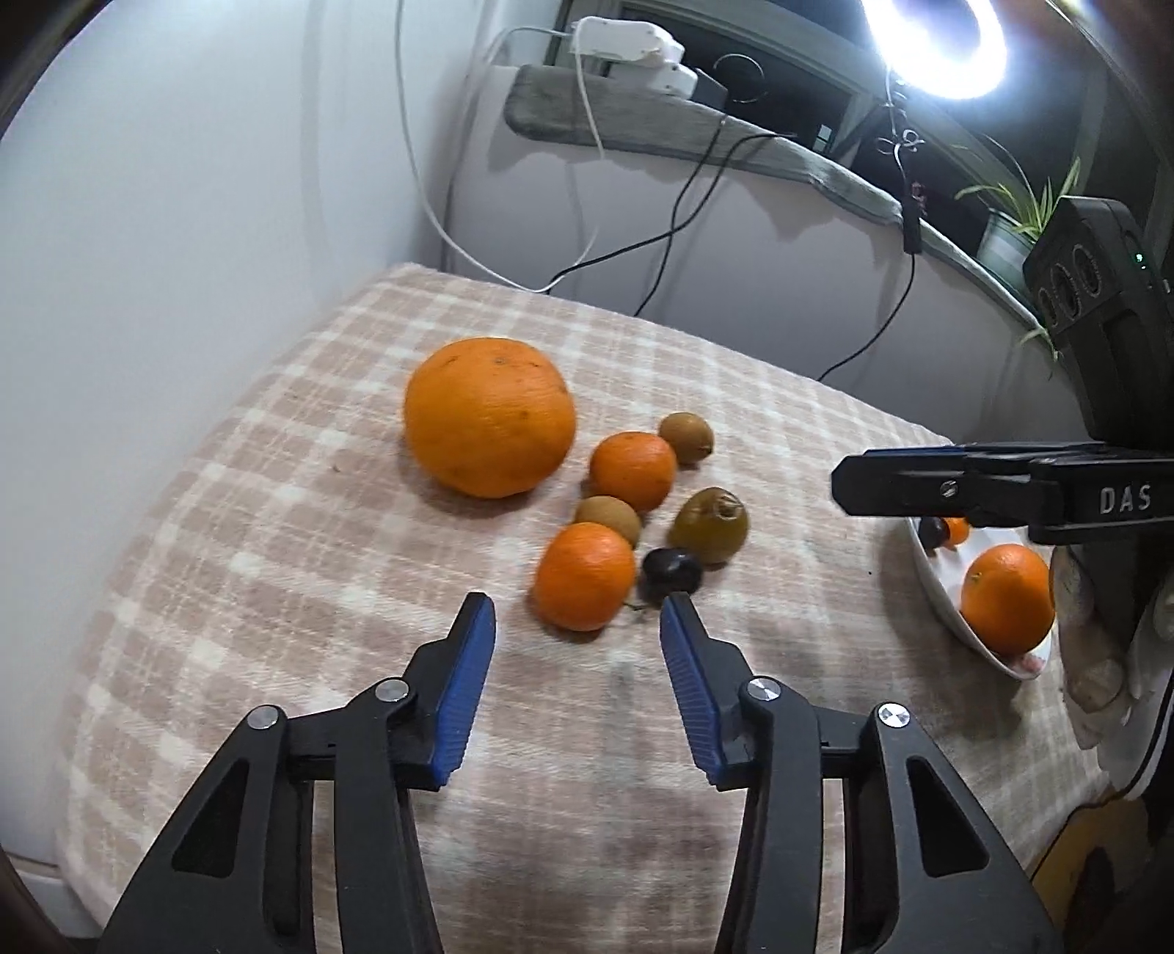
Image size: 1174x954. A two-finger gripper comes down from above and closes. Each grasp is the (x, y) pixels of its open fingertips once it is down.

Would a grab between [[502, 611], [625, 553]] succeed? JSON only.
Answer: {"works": true}

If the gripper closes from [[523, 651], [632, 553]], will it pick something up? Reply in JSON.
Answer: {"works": true}

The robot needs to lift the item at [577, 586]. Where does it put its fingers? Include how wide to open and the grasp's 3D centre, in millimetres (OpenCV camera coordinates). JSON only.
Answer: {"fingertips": [[509, 560], [645, 624]], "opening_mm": 54, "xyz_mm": [-1, 37, 159]}

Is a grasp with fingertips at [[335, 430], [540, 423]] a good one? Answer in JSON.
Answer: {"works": false, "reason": "finger_hits_object"}

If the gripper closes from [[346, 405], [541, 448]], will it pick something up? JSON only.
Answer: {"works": false, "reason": "finger_hits_object"}

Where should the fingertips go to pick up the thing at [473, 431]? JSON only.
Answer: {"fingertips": [[398, 407], [586, 456]]}

